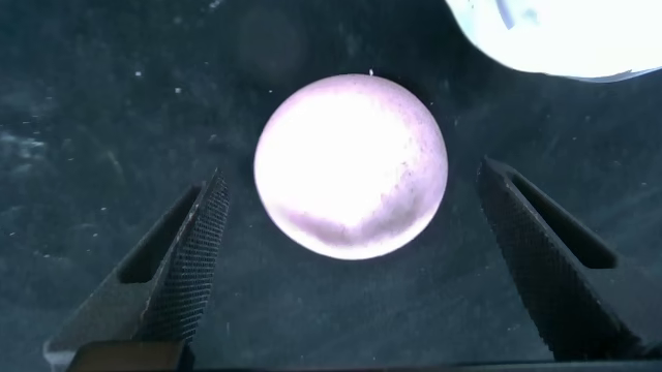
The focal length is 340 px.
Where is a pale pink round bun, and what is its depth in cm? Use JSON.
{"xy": [353, 160], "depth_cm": 9.8}
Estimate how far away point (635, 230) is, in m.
0.192
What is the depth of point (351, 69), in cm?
12.8
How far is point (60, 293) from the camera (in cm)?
16.3
